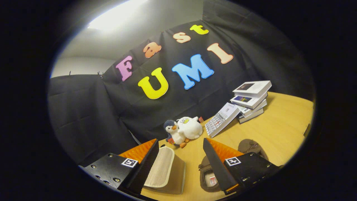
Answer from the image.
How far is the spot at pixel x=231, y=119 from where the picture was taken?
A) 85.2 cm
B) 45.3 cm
B
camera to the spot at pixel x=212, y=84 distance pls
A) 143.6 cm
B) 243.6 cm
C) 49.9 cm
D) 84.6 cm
D
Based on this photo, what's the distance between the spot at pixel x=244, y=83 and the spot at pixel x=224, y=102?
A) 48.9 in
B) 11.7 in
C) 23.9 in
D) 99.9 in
B
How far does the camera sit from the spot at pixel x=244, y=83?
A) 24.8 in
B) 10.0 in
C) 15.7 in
A
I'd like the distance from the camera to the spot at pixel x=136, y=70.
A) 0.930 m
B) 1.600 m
A
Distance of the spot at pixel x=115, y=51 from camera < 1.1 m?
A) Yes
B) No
B
